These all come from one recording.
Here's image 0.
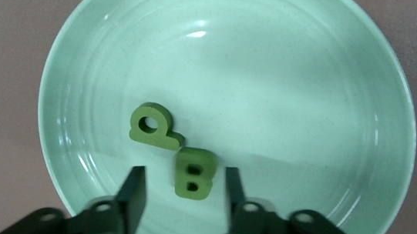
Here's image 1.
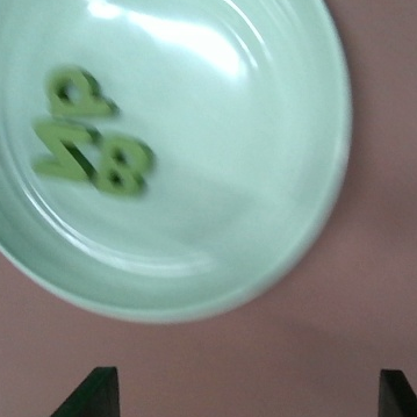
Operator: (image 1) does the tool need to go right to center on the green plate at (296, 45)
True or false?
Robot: True
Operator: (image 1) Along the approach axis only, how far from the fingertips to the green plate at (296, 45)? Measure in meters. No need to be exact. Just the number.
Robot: 0.05
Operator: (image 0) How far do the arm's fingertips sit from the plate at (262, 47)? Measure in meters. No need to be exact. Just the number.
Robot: 0.09
